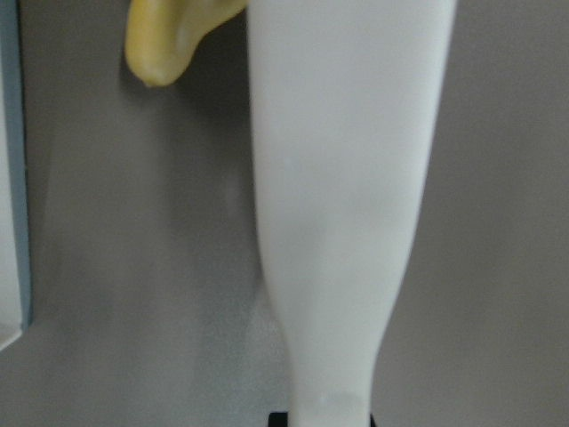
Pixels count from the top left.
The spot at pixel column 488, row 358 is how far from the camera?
8.8 inches
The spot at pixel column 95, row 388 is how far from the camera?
8.3 inches
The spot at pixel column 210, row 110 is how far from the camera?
6.3 inches
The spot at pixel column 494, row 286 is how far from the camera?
8.0 inches
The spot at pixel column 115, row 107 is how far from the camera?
6.2 inches
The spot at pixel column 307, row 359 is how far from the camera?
4.7 inches
